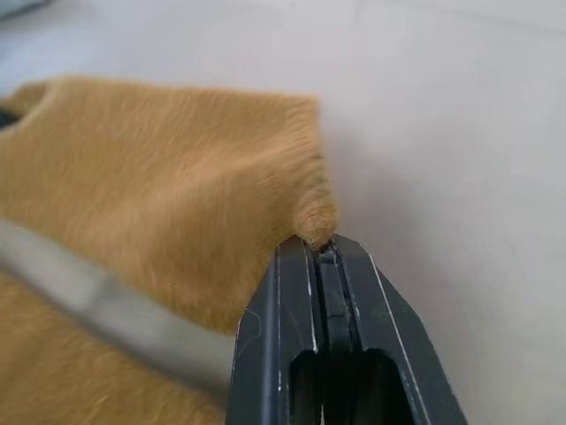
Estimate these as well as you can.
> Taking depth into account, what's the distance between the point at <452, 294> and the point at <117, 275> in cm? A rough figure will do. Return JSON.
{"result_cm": 10}
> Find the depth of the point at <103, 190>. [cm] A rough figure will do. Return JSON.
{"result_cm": 12}
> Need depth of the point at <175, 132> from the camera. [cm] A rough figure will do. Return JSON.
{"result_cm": 12}
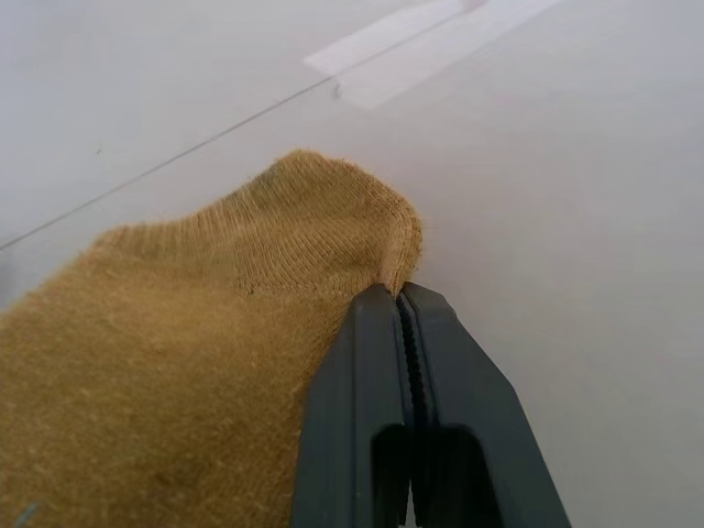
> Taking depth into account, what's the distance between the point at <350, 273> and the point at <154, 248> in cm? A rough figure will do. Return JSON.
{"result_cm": 5}
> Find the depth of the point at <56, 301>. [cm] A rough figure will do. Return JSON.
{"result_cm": 10}
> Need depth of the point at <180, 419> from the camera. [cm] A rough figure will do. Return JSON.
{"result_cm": 8}
